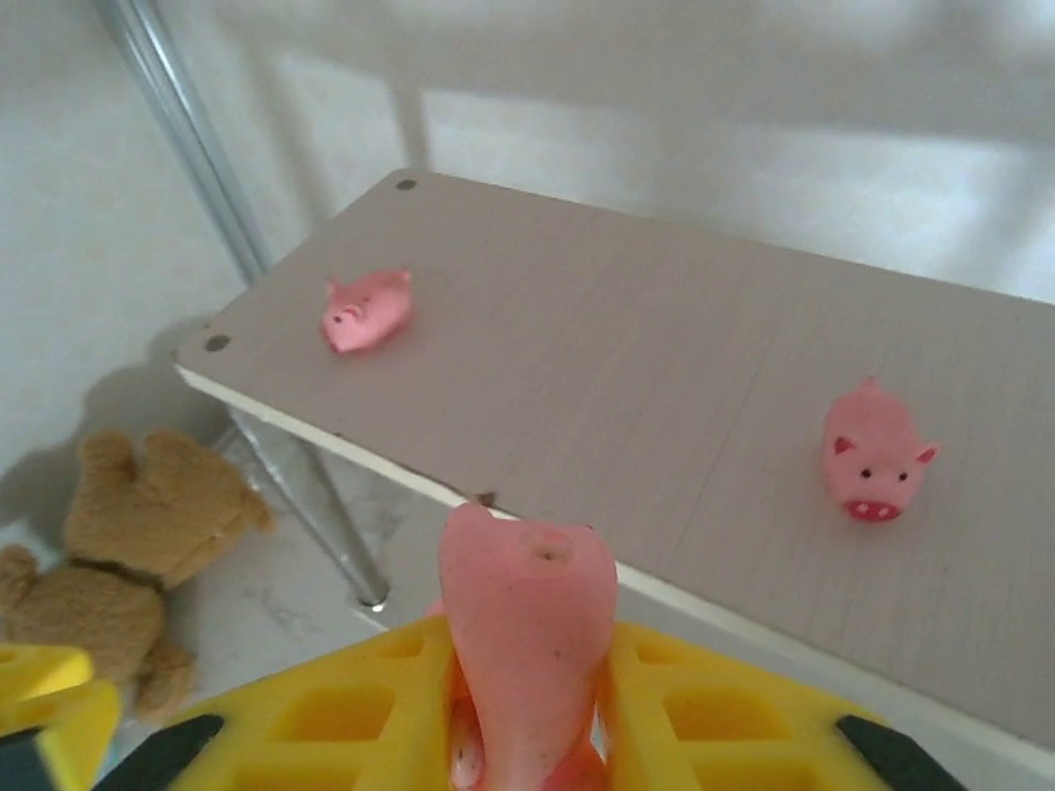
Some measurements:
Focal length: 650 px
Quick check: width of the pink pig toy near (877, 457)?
38 mm.
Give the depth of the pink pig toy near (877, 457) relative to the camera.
212 mm.
